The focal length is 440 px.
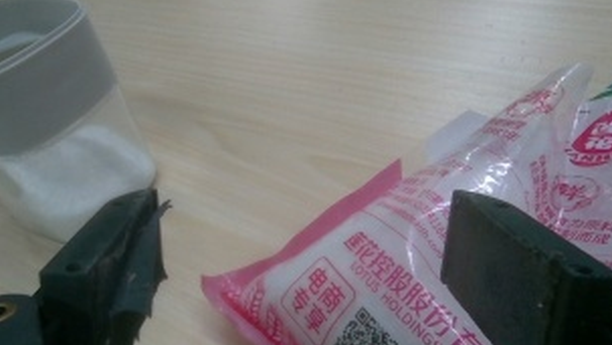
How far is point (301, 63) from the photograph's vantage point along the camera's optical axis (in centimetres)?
33.3

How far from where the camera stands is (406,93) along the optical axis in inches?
11.58

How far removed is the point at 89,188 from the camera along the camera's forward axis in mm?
212

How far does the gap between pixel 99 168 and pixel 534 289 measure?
0.200 metres

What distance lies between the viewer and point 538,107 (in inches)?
6.59

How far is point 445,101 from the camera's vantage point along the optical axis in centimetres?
28.5

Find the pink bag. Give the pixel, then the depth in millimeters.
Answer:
(419, 287), 130 millimeters

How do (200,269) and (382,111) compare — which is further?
(382,111)

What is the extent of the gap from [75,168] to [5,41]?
0.253ft

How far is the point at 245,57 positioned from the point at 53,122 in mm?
193

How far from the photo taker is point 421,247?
0.455 feet

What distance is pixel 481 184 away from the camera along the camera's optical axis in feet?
0.497

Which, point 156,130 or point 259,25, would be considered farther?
point 259,25

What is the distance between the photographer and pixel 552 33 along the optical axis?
1.092 feet

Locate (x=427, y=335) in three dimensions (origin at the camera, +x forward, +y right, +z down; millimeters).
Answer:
(122, 33, 45)

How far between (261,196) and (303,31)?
7.37 inches

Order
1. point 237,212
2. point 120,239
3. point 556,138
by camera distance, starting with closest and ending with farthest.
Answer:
point 120,239
point 556,138
point 237,212

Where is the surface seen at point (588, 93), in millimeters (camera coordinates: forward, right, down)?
(280, 167, -47)
